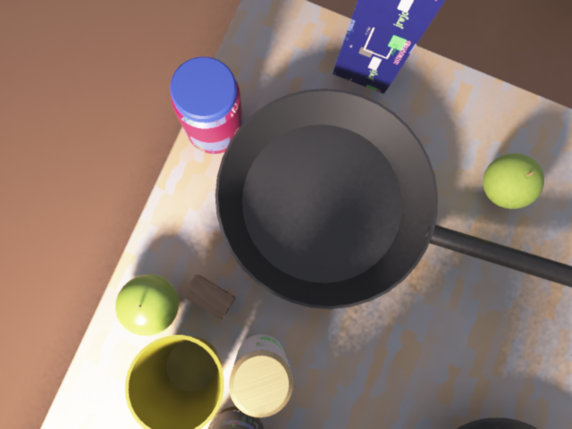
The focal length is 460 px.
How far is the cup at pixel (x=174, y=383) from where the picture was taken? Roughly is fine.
20 inches
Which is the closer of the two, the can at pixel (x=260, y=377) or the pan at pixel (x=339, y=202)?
the can
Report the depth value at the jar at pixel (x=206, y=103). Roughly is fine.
17 inches
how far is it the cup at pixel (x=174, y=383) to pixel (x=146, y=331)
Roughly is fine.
3 inches
